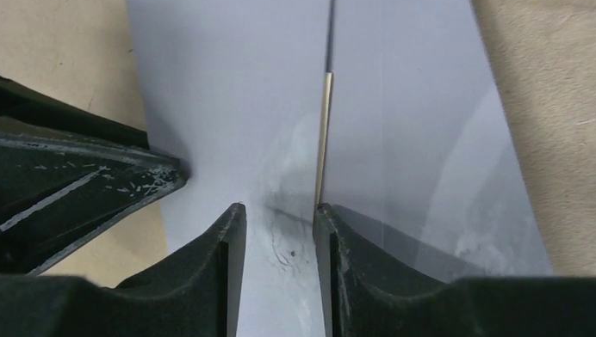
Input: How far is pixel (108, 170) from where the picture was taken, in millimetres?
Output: 147
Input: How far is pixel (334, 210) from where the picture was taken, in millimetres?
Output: 146
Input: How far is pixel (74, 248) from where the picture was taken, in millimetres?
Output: 152
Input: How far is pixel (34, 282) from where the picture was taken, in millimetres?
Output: 37
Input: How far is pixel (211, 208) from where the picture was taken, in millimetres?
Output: 180
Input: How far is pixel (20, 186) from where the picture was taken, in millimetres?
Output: 134
